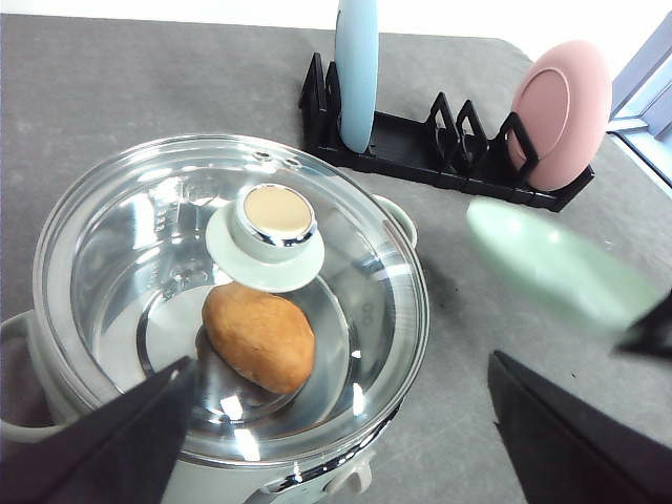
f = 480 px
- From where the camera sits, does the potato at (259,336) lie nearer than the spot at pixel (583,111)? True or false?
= True
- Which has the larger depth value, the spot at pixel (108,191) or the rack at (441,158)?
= rack at (441,158)
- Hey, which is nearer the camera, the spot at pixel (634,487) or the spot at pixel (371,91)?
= spot at pixel (634,487)
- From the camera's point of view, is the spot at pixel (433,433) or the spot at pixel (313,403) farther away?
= spot at pixel (433,433)
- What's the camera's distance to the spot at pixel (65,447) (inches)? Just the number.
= 3.2
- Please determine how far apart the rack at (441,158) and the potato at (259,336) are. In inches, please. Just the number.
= 17.4
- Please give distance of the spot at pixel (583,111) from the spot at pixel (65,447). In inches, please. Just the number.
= 25.0
